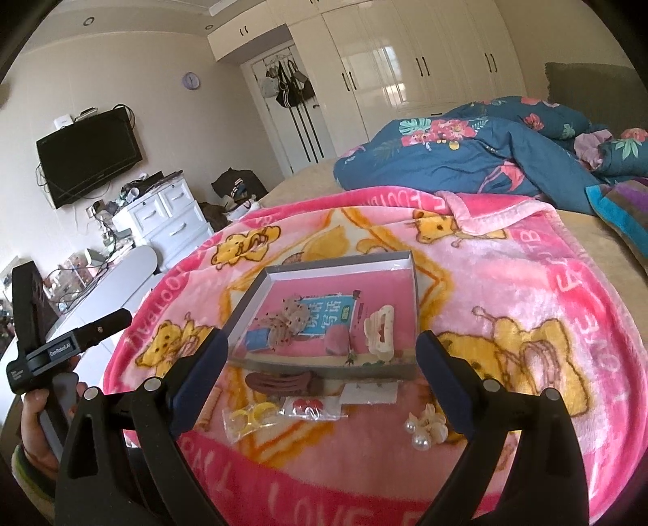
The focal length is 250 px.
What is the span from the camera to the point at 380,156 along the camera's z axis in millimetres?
667

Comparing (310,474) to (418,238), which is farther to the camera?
(418,238)

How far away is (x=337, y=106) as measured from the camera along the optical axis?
2.261m

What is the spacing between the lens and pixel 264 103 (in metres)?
2.887

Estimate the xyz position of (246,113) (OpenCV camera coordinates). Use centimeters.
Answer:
(-98.8, -199.8, 271.1)

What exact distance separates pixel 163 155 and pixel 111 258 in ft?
3.392

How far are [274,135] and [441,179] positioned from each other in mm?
3254

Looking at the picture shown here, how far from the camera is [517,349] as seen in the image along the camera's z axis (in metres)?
0.223

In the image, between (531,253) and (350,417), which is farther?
(531,253)

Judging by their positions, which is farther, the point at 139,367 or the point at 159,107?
the point at 159,107

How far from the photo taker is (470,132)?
1.556 ft

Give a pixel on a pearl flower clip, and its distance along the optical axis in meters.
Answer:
[425,427], 0.186 meters

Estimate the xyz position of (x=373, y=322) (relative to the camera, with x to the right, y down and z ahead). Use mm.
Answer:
(69, 75, 322)

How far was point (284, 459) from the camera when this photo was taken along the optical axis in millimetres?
215

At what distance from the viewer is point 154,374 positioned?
0.381 m

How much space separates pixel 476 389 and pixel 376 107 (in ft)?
9.054

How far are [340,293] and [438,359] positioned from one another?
1.136 feet

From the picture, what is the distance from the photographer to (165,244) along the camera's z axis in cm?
133.8
